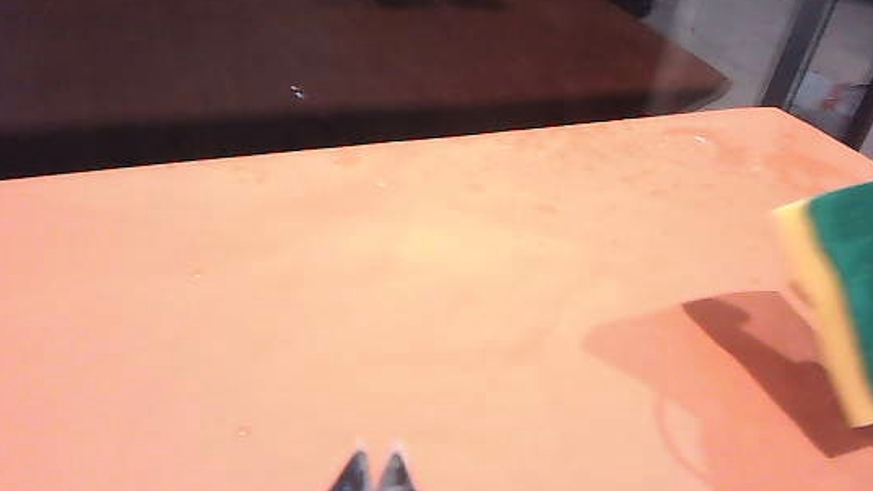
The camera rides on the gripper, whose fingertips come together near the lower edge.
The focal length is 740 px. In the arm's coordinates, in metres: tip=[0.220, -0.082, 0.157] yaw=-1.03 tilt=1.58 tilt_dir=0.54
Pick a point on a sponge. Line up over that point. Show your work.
Sponge: pixel (872, 299)
Going straight down, the gripper lands: below the picture
Error right in the picture ~ 0.197 m
Error up in the picture ~ 0.191 m
Picture right, in the arm's axes = (cos(yaw), sin(yaw)) = (cos(-1.03), sin(-1.03)) = (0.515, -0.857)
Picture up, in the arm's axes = (-sin(yaw), cos(yaw)) = (0.857, 0.515)
Move = error right * picture right + error up * picture up = 0.197 * (0.515, -0.857) + 0.191 * (0.857, 0.515) = (0.265, -0.070) m
New position = tip + move = (0.220, -0.082) + (0.265, -0.070) = (0.485, -0.152) m
Length of the move = sqrt(0.265**2 + (-0.070)**2) = 0.274 m
Already lined up (within 0.02 m)? 0.274 >= 0.02, so no
